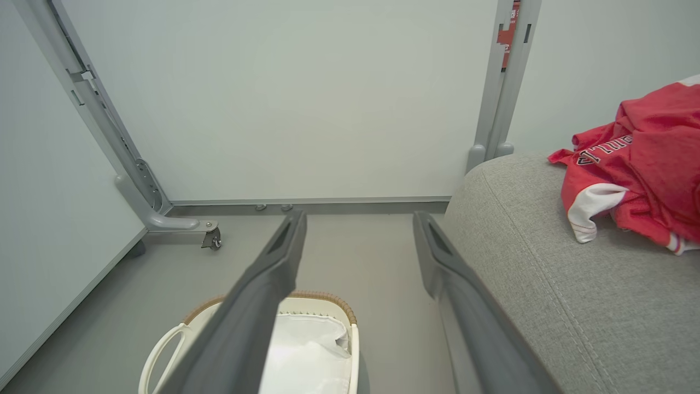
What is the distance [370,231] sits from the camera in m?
0.806

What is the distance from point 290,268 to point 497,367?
0.063 meters

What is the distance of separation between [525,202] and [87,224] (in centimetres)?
90.5

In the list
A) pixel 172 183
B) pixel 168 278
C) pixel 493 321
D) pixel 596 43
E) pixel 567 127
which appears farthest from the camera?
pixel 172 183

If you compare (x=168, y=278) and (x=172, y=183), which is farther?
(x=172, y=183)

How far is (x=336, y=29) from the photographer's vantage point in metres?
0.558

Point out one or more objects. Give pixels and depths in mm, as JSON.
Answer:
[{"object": "seat", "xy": [575, 284], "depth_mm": 229}, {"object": "clothing", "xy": [640, 169], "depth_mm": 222}]

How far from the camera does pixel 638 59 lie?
52.3 centimetres

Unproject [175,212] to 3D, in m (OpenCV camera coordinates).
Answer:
(-0.633, -0.017, 0.944)

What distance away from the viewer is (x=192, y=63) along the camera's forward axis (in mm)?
623

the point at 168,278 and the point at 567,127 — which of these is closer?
the point at 567,127

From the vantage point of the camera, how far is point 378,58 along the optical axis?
584mm

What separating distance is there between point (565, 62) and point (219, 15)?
0.753 metres

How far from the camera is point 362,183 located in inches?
30.66

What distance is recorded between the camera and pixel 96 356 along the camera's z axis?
56.5 centimetres

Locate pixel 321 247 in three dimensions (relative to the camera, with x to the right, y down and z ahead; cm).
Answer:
(-8.6, 8.6, 77.3)

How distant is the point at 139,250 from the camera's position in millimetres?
815

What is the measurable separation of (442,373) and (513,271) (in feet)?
1.005
